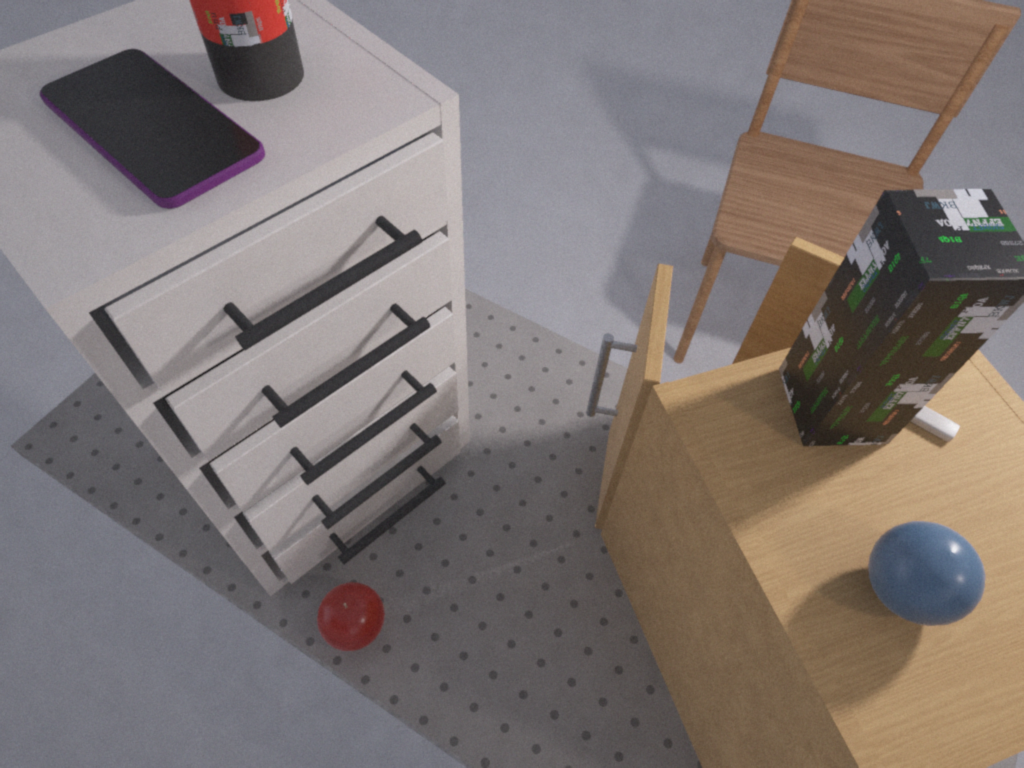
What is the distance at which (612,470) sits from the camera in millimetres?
745

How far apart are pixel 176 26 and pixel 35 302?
1804mm

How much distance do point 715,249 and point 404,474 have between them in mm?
1057

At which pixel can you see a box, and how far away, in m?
(903, 314), 0.429 m

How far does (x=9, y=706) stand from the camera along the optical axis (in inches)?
56.40

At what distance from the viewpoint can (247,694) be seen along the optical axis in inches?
57.44

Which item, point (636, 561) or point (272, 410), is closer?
point (272, 410)

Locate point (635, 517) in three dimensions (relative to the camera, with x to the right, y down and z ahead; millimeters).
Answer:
(122, 132, 717)

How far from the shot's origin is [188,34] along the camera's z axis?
0.536m

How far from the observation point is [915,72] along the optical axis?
154.4 centimetres

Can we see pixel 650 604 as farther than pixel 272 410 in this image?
Yes

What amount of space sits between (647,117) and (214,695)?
7.178 feet

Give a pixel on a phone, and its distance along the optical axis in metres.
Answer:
(152, 127), 0.463 metres

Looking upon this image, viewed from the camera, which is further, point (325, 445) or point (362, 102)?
point (325, 445)

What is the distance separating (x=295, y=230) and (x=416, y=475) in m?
0.428

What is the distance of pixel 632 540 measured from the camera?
0.745 m

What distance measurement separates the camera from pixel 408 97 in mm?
502

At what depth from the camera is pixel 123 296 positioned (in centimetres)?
51.4

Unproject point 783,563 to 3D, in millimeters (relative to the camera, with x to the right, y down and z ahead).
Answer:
(191, 127, 511)
